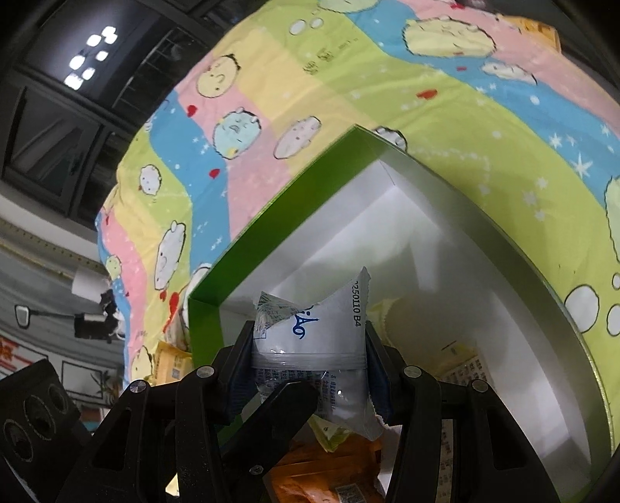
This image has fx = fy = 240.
Is the green box at (271, 224) nearer than 7 cm to the camera or not? (yes/no)

No

Is the white packet at (310, 341) nearer than 4 cm to the camera or not? (yes/no)

No

Is point (362, 329) nearer than 4 cm to the camera or not? (yes/no)

No

Is point (300, 226) nearer than 44 cm to the camera or not? (yes/no)

Yes

